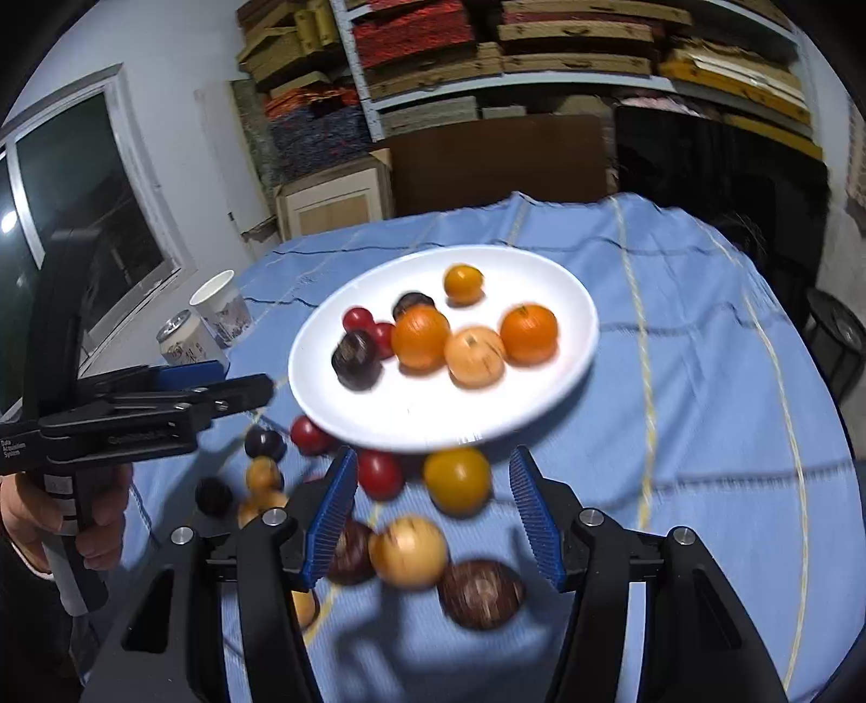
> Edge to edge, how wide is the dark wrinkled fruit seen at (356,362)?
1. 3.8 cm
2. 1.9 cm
1
